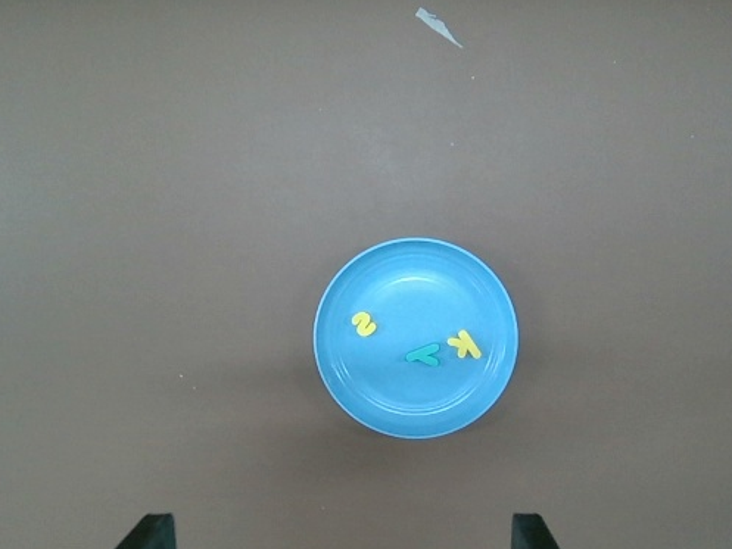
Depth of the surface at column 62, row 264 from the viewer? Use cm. about 58.7 centimetres
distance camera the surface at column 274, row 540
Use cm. about 59.0 centimetres
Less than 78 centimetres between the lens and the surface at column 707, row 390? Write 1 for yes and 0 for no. 1
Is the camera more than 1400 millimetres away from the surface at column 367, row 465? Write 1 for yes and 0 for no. 0
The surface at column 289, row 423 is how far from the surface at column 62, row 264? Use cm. about 28.2 centimetres
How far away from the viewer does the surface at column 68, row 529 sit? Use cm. about 60.1 centimetres
